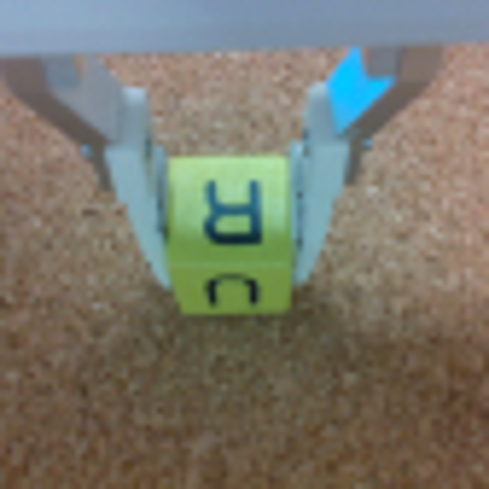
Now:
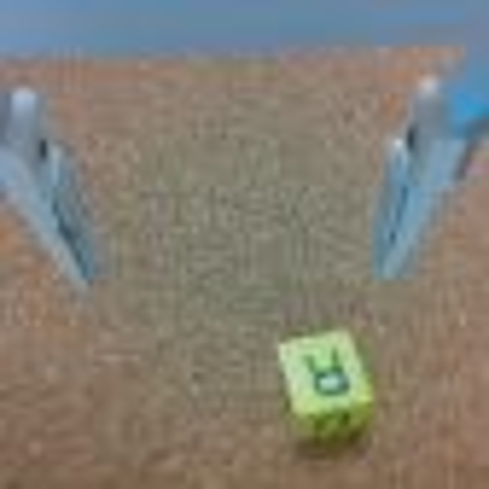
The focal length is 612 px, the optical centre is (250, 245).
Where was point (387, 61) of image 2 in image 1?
out of view
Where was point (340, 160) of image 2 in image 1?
out of view
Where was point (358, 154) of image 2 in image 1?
out of view
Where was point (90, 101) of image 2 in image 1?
out of view
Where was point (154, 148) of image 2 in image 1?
out of view
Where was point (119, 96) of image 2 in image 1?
out of view
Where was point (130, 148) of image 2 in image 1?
out of view
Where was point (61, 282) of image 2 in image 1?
out of view
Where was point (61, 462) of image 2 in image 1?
out of view
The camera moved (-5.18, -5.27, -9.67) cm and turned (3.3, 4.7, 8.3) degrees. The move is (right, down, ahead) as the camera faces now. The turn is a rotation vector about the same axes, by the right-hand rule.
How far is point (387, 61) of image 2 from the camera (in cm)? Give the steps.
Same point in image 1: out of view, so can't triangulate
Depth ≈ 43.0 cm
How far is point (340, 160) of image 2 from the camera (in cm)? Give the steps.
Same point in image 1: out of view, so can't triangulate
Depth ≈ 37.9 cm
